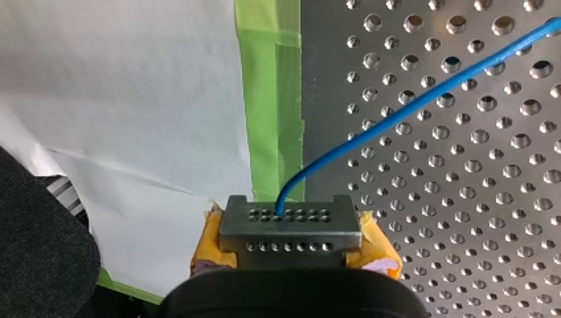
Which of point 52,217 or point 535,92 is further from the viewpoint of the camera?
point 52,217

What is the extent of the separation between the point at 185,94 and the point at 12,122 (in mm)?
250

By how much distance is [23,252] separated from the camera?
0.444 m

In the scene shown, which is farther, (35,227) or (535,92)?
(35,227)

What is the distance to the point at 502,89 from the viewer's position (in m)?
0.202

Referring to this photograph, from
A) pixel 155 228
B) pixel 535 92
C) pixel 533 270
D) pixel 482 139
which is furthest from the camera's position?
pixel 155 228

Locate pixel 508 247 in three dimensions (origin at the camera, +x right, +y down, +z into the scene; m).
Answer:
(0.146, 0.050, 0.258)

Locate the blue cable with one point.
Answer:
(397, 115)

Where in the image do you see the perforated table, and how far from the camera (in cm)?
[476,199], 24.6 cm

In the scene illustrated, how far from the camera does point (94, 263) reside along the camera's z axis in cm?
49.7

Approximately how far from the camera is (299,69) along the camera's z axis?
239 millimetres

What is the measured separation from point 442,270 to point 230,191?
0.175 m

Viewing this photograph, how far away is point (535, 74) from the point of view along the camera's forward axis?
0.194 metres

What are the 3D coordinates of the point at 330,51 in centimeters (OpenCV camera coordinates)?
(2.7, -6.7, 22.5)

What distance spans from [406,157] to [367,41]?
0.254 feet

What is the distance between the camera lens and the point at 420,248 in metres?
0.288

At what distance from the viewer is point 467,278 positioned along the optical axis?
28.8cm

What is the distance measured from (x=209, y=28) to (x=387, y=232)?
185 mm

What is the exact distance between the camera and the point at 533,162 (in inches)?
8.65
